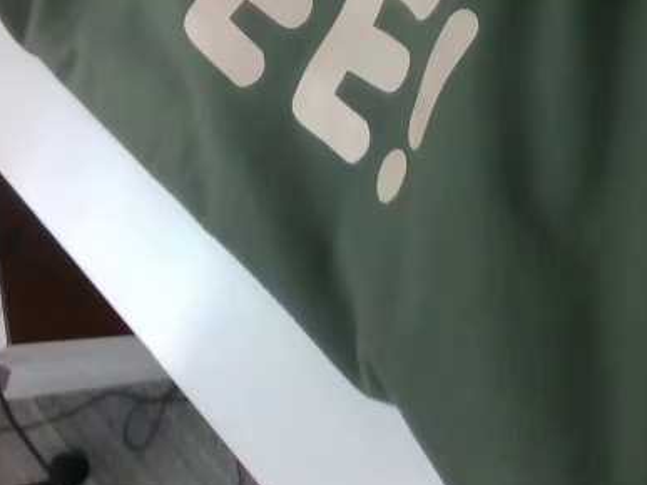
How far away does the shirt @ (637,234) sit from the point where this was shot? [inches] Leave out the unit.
8.8
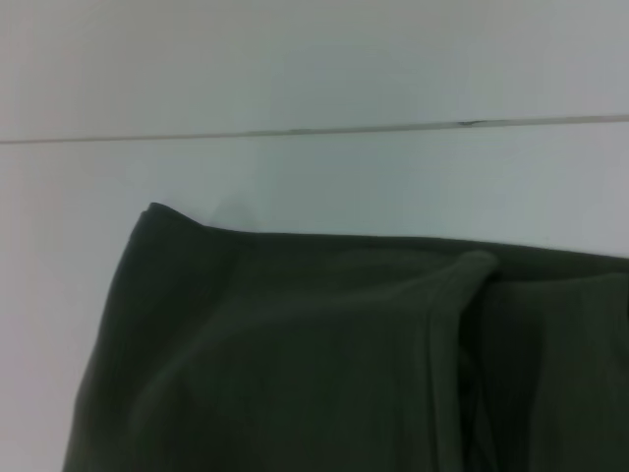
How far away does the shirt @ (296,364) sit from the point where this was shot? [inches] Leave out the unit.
12.0
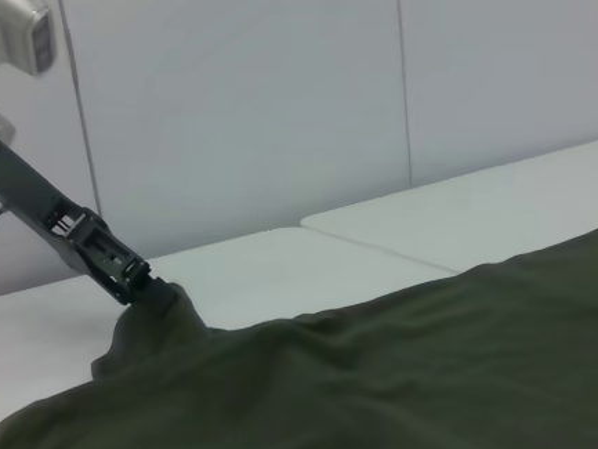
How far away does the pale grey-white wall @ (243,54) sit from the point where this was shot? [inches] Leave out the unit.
35.9
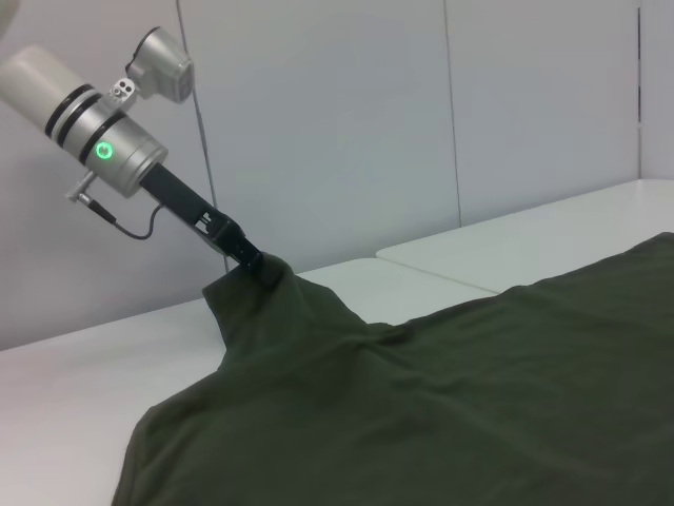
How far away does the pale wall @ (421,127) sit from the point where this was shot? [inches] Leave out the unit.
38.7
